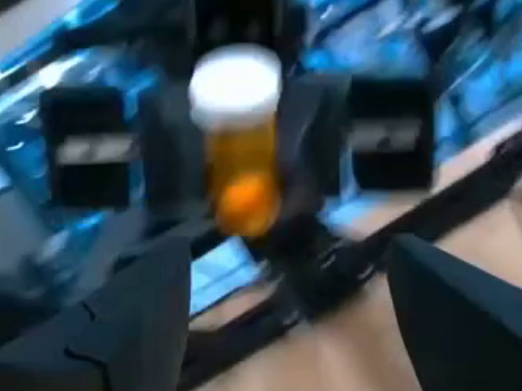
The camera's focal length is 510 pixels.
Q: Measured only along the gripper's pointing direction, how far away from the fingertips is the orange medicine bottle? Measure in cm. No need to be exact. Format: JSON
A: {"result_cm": 6}
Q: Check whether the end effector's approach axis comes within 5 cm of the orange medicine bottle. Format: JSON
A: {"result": true}
